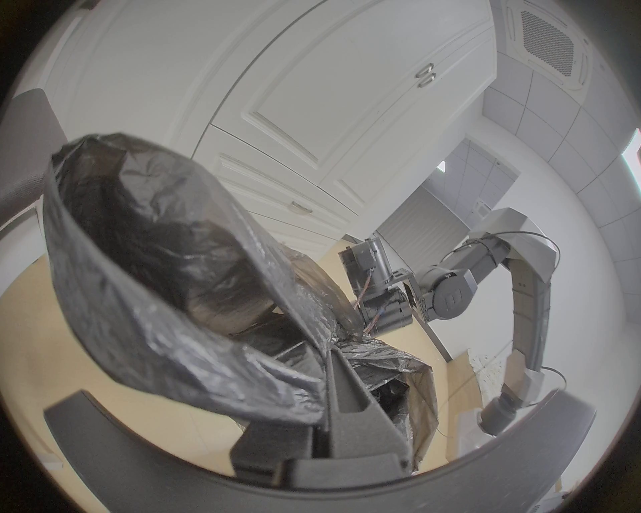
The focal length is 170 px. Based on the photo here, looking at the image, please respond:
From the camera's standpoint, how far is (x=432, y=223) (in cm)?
538.2

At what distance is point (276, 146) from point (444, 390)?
2.114 meters

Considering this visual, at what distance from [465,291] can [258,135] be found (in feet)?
1.669

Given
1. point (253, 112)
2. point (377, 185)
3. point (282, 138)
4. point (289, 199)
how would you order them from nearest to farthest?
point (253, 112), point (282, 138), point (289, 199), point (377, 185)

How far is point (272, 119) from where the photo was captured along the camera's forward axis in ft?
1.132

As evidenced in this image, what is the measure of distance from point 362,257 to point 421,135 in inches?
32.54

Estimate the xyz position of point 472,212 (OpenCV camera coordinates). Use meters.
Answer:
(4.418, -1.294, 3.902)

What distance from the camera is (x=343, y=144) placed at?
1.671 feet

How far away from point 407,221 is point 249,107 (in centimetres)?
648.8

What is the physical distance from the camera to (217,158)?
34.9 centimetres

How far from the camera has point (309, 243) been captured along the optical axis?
0.861 metres

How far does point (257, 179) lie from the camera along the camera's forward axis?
458 mm

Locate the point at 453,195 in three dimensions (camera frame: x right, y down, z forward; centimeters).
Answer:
(402.5, -184.6, 422.6)

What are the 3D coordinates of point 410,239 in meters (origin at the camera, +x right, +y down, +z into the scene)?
(3.216, -0.616, 5.715)

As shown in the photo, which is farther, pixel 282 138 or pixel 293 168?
pixel 293 168

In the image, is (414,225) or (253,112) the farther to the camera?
(414,225)

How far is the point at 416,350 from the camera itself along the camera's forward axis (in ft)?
4.500

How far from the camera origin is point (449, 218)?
5076mm

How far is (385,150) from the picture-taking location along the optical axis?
61.6cm

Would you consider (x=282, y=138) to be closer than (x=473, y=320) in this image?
Yes

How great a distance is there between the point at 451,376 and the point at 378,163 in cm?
212.1

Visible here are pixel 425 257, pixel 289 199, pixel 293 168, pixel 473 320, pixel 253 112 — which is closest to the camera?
pixel 253 112

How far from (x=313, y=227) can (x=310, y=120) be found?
0.449 metres
